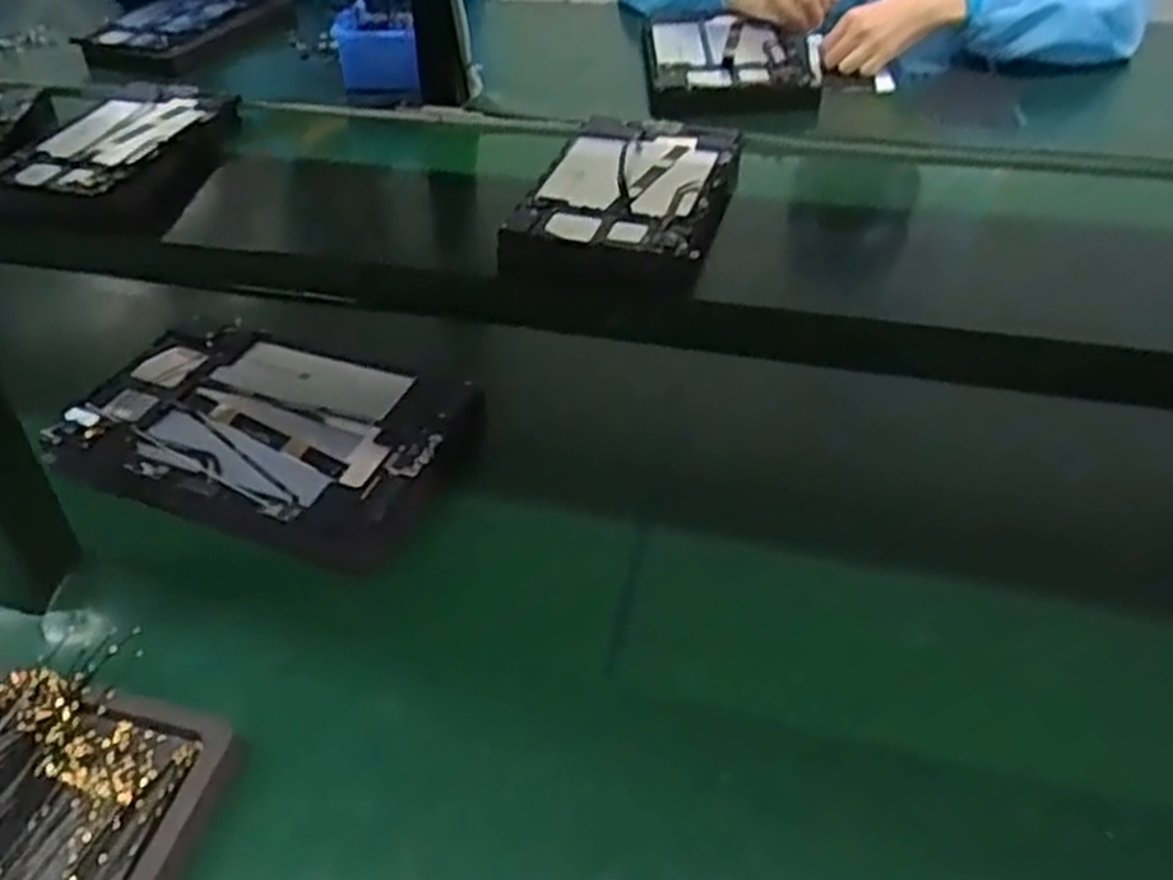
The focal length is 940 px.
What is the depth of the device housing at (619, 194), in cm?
81.8
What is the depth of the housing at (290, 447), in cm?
59.1
